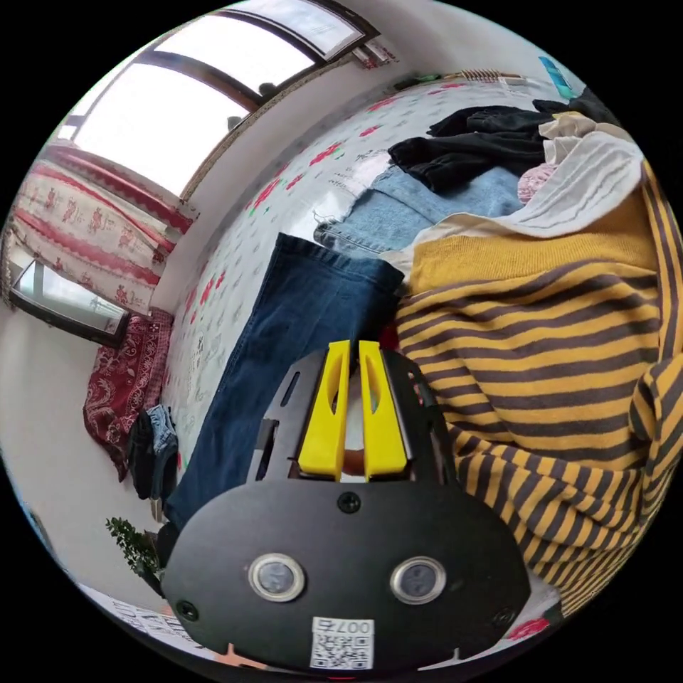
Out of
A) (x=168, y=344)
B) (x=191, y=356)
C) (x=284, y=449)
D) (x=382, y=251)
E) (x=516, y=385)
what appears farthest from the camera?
(x=168, y=344)

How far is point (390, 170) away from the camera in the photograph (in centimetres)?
26.3

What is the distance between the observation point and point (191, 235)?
1.011m

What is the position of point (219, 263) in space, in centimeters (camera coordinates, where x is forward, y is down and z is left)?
(79.2, -39.9, 58.4)

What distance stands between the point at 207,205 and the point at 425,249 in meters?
1.469

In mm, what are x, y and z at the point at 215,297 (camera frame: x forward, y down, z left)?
(632, -183, 464)

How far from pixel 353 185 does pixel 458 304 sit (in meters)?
0.372

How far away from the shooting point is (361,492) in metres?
0.046

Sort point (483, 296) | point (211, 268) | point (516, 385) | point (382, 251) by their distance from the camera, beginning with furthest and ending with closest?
point (211, 268) → point (382, 251) → point (483, 296) → point (516, 385)

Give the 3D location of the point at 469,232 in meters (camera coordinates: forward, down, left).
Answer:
(0.138, -0.102, -0.113)

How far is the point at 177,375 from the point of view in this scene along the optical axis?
2.523 ft

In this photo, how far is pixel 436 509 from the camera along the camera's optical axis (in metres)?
0.040

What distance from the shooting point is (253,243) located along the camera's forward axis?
557 millimetres

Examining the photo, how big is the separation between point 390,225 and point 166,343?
5.753 feet

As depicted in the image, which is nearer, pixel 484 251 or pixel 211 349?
pixel 484 251

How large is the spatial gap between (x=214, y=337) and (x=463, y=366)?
60.5cm

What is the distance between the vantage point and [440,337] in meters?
0.143

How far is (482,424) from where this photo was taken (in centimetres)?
10.8

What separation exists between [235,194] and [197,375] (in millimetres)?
1197

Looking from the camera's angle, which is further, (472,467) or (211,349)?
(211,349)

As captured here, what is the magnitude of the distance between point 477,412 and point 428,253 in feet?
0.461

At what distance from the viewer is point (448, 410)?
131 mm

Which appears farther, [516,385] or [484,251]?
[484,251]
